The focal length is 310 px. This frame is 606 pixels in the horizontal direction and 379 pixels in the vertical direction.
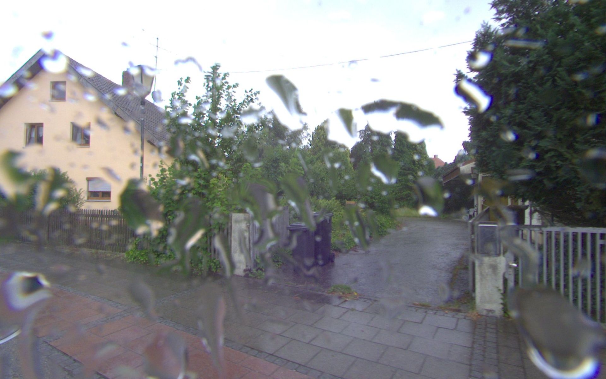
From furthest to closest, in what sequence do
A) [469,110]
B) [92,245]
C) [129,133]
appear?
[129,133] > [92,245] > [469,110]

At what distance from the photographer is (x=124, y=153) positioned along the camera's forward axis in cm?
1509

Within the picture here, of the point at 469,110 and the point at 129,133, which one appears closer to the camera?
the point at 469,110

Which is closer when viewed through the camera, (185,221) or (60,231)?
(185,221)

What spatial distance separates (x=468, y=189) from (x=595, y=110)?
83.5 ft

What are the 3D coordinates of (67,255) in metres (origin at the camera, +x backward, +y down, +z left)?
(-7.78, 1.45, 5.92)

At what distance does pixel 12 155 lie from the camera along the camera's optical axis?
15856 mm

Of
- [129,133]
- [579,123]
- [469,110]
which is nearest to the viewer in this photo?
[579,123]

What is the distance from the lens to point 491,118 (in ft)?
15.1

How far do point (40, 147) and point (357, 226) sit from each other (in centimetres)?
1638

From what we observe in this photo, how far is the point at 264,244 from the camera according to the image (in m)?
6.15

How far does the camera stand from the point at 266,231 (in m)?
6.24

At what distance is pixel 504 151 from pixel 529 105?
66 centimetres

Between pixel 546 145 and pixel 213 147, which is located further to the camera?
pixel 213 147

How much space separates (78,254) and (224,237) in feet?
15.3

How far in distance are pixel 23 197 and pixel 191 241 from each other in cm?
726

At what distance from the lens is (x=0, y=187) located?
1045cm

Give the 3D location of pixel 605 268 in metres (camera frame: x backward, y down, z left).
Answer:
(-4.01, 0.91, -3.90)

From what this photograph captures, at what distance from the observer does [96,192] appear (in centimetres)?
1581

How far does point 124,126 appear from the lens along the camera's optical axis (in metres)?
15.1

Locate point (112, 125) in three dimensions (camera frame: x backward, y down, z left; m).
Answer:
(-15.22, -3.31, 9.40)

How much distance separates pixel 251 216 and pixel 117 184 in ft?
40.8

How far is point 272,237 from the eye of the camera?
6.51 metres
